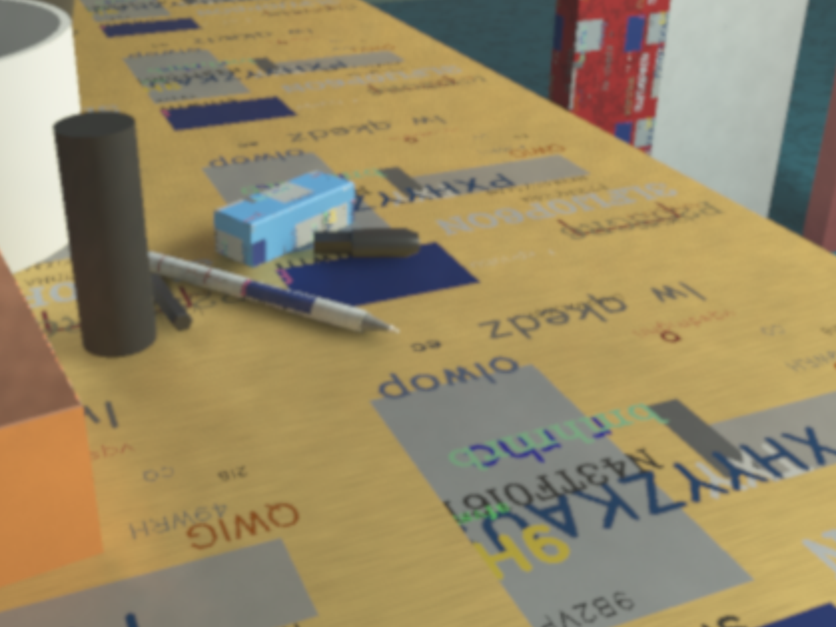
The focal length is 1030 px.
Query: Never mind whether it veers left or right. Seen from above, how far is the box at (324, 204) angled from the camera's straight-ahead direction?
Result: 38°
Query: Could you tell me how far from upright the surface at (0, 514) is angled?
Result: 0°
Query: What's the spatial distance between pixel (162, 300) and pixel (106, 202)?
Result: 2.6 inches
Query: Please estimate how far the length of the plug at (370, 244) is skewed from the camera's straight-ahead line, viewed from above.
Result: 85°
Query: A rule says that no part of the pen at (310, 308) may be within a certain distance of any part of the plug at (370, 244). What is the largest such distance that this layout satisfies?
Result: 1.6 inches
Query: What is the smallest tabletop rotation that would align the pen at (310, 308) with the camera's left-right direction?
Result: 27°
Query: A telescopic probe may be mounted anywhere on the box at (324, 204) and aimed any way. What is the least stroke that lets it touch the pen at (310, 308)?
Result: 0.7 inches
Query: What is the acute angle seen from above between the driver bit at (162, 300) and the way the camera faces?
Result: 32°
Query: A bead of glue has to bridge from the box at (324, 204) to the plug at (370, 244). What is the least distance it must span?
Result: 0.2 inches
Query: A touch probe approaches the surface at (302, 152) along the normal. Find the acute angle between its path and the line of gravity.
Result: 0°
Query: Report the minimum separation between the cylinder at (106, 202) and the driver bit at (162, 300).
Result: 0.2 inches
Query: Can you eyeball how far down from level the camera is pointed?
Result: 29°
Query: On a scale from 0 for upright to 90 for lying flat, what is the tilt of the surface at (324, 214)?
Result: 0°
